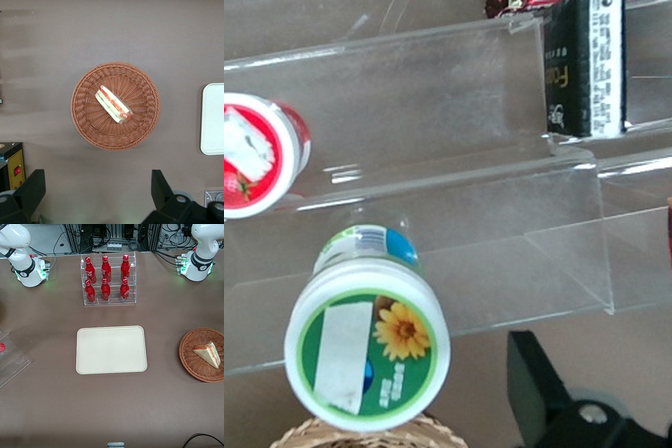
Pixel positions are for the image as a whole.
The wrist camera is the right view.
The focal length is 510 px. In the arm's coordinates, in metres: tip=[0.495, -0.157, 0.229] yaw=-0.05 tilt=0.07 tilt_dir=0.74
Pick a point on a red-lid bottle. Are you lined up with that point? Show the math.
Red-lid bottle: pixel (236, 155)
Where the gripper would land: (362, 332)
Error right in the image: about -0.053 m
Error up in the image: about 0.053 m
Image right, in the arm's axes = (cos(yaw), sin(yaw)) = (cos(-0.05), sin(-0.05)) = (0.999, -0.050)
Image up, in the arm's axes = (-sin(yaw), cos(yaw)) = (0.050, 0.999)
Move = error right * image right + error up * image up = -0.053 * (0.999, -0.050) + 0.053 * (0.050, 0.999) = (-0.050, 0.056) m
Goal = tip + move = (0.495, -0.157) + (-0.050, 0.056) = (0.445, -0.101) m
Length of the move = sqrt((-0.050)^2 + 0.056^2) = 0.075 m
Lined up (within 0.02 m)? 0.075 >= 0.02, so no
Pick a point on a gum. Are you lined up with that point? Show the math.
Gum: pixel (366, 343)
Where the gripper would land: (362, 332)
Error right in the image: about 0.002 m
Error up in the image: about -0.004 m
Image right, in the arm's axes = (cos(yaw), sin(yaw)) = (cos(-0.05), sin(-0.05)) = (0.999, -0.050)
Image up, in the arm's axes = (-sin(yaw), cos(yaw)) = (0.050, 0.999)
Move = error right * image right + error up * image up = 0.002 * (0.999, -0.050) + (-0.004) * (0.050, 0.999) = (0.002, -0.004) m
Goal = tip + move = (0.495, -0.157) + (0.002, -0.004) = (0.497, -0.161) m
Length of the move = sqrt(0.002^2 + (-0.004)^2) = 0.004 m
Lined up (within 0.02 m)? 0.004 < 0.02, so yes
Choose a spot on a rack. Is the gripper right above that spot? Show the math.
Rack: pixel (401, 189)
Where the gripper would land: (362, 332)
Error right in the image: about 0.019 m
Error up in the image: about 0.033 m
Image right, in the arm's axes = (cos(yaw), sin(yaw)) = (cos(-0.05), sin(-0.05)) = (0.999, -0.050)
Image up, in the arm's axes = (-sin(yaw), cos(yaw)) = (0.050, 0.999)
Move = error right * image right + error up * image up = 0.019 * (0.999, -0.050) + 0.033 * (0.050, 0.999) = (0.021, 0.032) m
Goal = tip + move = (0.495, -0.157) + (0.021, 0.032) = (0.516, -0.125) m
Length of the move = sqrt(0.021^2 + 0.032^2) = 0.038 m
Lined up (within 0.02 m)? 0.038 >= 0.02, so no
